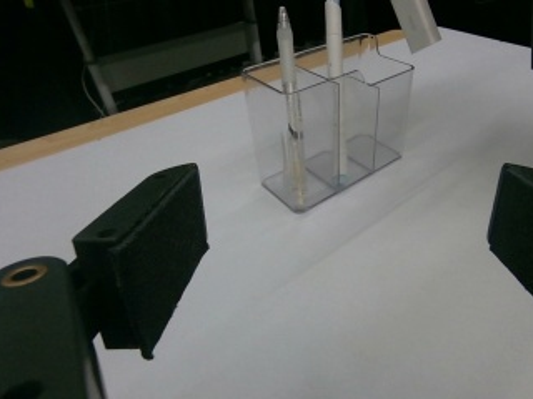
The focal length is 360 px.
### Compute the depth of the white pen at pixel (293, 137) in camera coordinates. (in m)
0.248

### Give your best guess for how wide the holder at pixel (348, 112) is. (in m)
0.134

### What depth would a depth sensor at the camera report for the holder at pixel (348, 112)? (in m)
0.266

